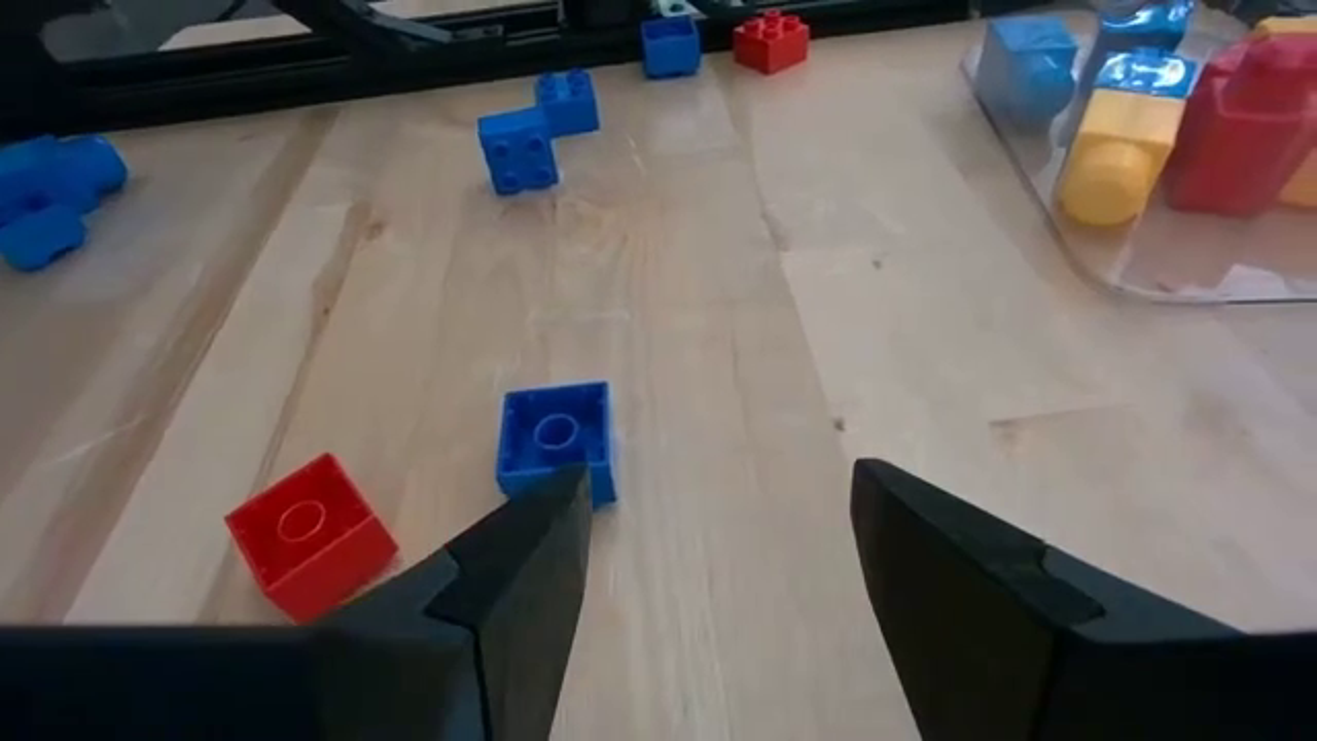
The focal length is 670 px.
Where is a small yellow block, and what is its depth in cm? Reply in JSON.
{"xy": [1122, 145], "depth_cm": 25.2}
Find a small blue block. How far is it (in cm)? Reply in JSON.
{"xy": [669, 33], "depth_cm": 39.3}
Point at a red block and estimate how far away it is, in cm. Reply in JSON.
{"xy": [317, 546], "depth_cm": 18.1}
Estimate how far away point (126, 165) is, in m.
0.392
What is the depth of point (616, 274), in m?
0.278
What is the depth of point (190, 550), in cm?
20.4
